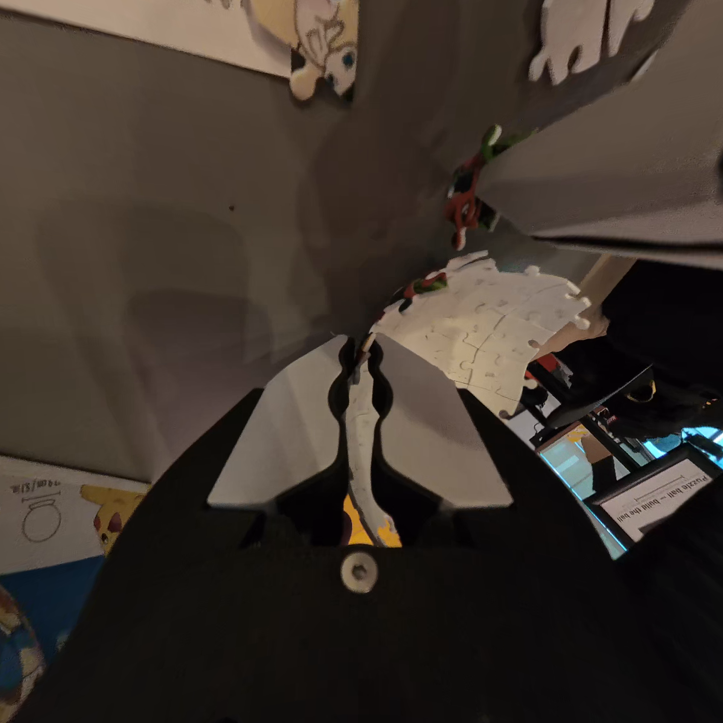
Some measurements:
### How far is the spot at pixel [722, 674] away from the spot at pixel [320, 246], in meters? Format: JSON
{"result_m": 0.345}

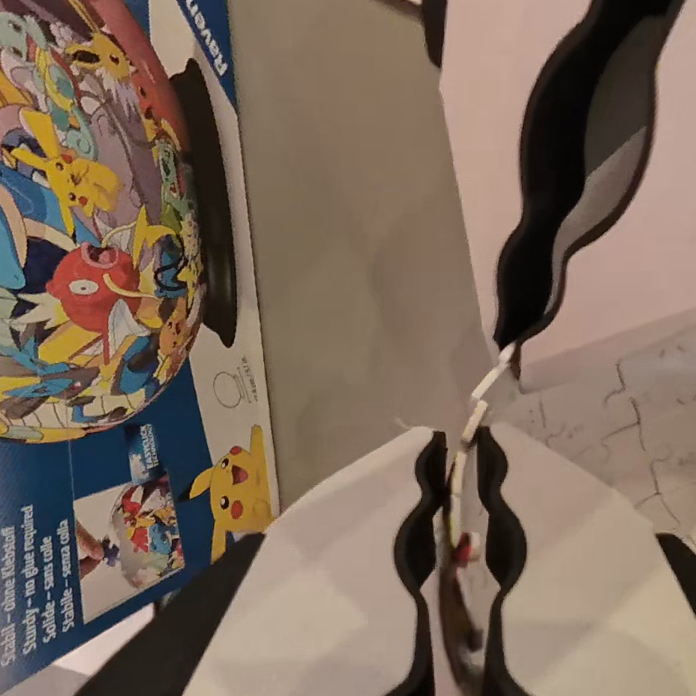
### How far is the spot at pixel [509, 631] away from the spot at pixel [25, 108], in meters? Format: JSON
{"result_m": 0.153}

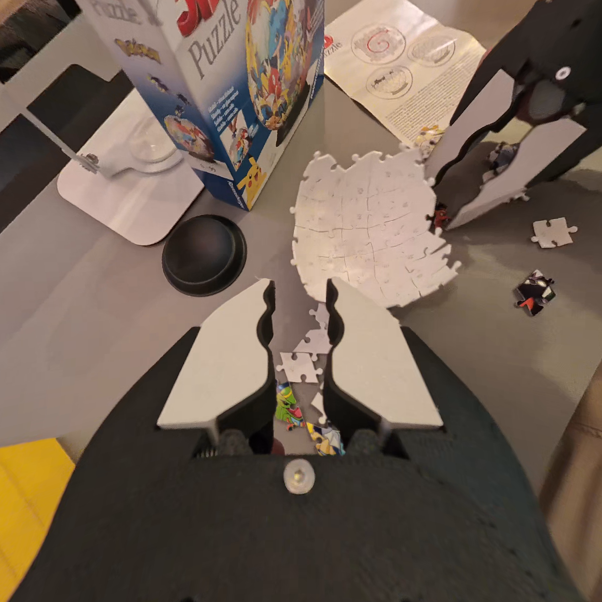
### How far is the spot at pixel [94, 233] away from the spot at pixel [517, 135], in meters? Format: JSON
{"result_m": 0.469}

